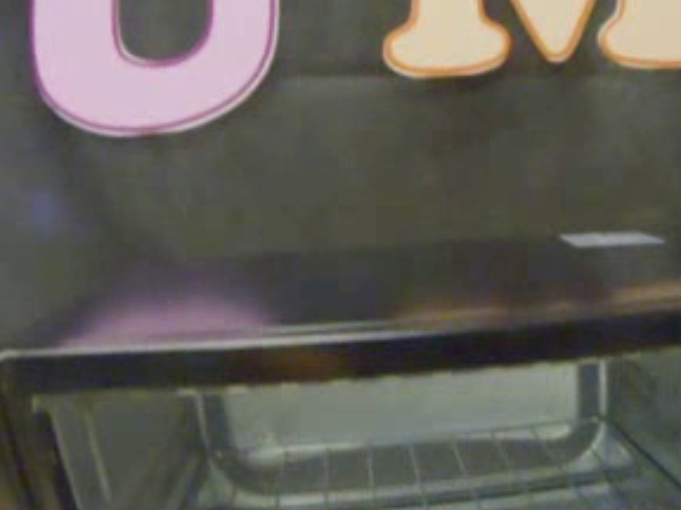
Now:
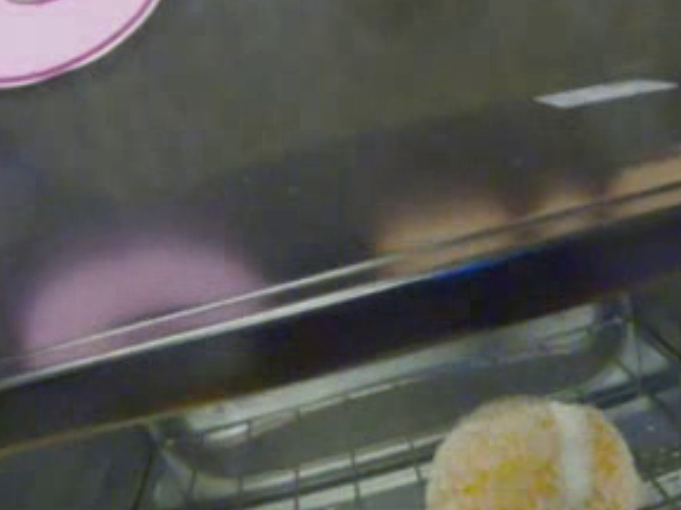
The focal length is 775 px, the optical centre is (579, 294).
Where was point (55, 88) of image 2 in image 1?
[147, 145]
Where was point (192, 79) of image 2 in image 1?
[268, 165]
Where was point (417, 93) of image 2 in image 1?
[456, 211]
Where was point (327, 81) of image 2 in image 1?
[382, 189]
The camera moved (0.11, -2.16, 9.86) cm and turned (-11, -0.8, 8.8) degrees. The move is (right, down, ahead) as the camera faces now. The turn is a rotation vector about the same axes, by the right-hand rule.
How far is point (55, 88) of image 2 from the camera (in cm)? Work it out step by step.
Same point in image 1: (147, 145)
Lens distortion: too large to triangulate
Depth ≈ 50.2 cm
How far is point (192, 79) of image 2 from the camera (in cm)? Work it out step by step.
Same point in image 1: (268, 165)
Lens distortion: too large to triangulate
Depth ≈ 53.5 cm
